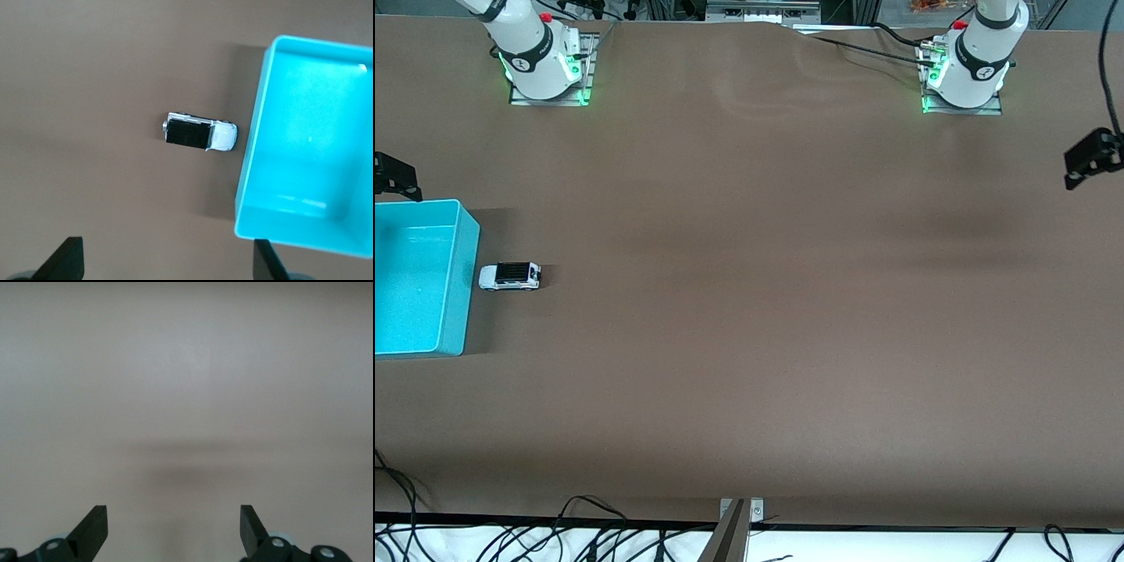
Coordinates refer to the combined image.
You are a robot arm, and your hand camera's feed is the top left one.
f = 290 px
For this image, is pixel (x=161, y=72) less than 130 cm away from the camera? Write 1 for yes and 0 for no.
1
